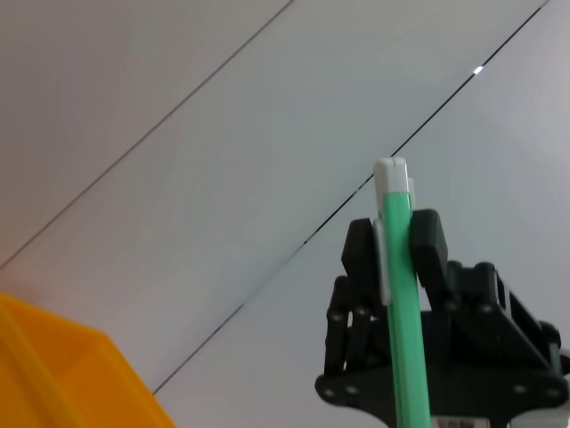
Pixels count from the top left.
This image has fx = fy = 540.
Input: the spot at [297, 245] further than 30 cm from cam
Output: Yes
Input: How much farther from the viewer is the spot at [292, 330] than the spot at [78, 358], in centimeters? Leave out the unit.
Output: 31.5
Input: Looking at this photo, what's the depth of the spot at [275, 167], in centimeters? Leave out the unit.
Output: 60.0
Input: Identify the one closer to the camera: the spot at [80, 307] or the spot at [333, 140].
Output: spot at [80, 307]
